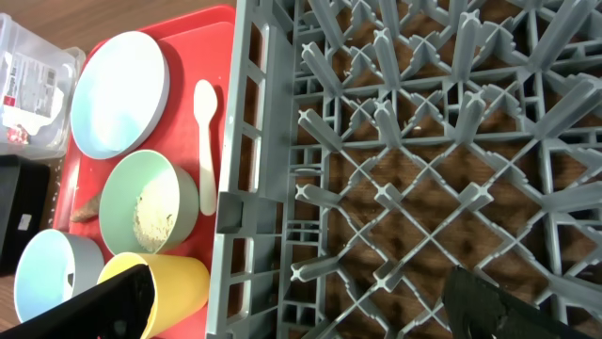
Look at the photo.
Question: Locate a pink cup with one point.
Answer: I don't see any pink cup in this image.

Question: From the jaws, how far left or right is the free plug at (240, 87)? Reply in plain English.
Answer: I don't see a free plug.

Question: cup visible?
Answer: Yes.

